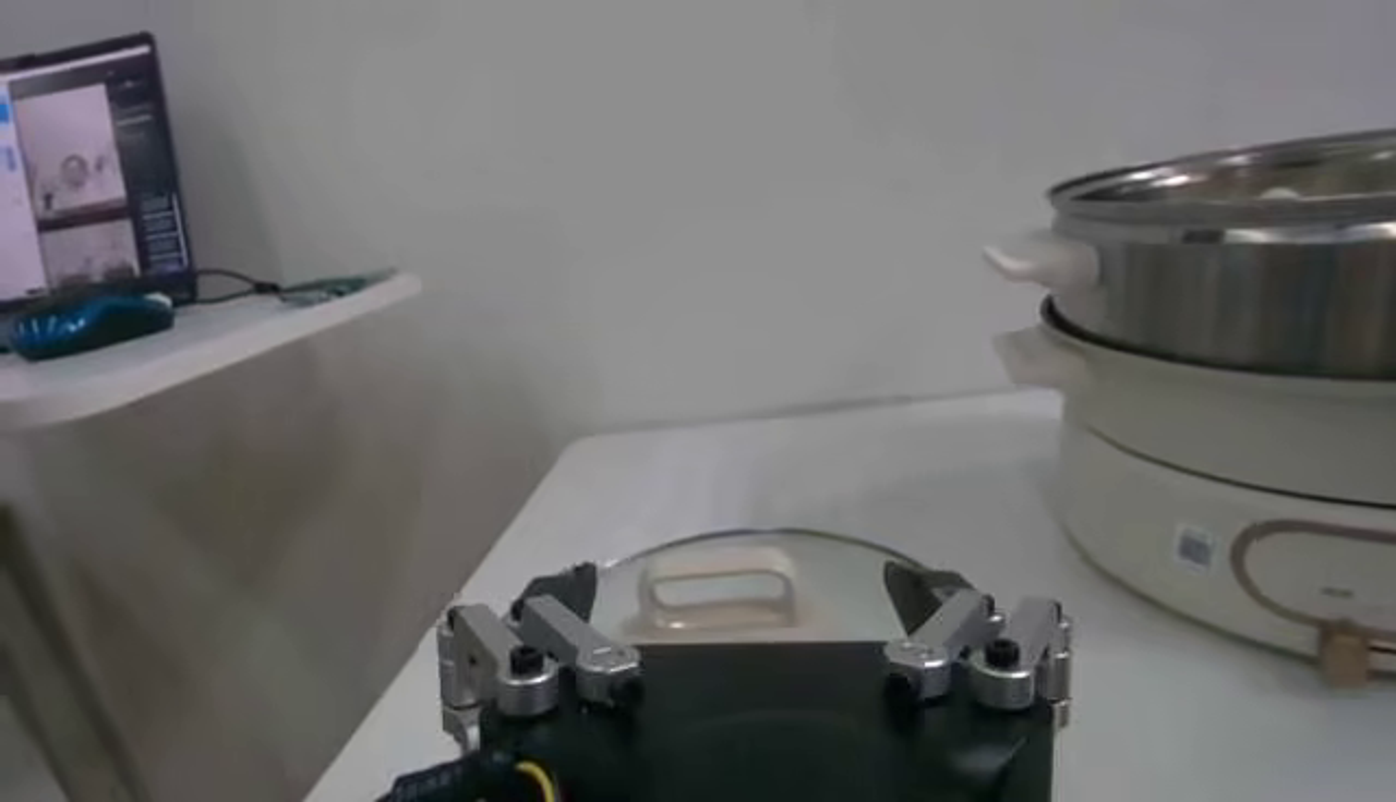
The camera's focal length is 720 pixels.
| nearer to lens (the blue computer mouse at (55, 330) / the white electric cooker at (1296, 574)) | the white electric cooker |
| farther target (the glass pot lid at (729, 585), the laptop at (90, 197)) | the laptop |
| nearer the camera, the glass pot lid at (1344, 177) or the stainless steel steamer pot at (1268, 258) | the stainless steel steamer pot |
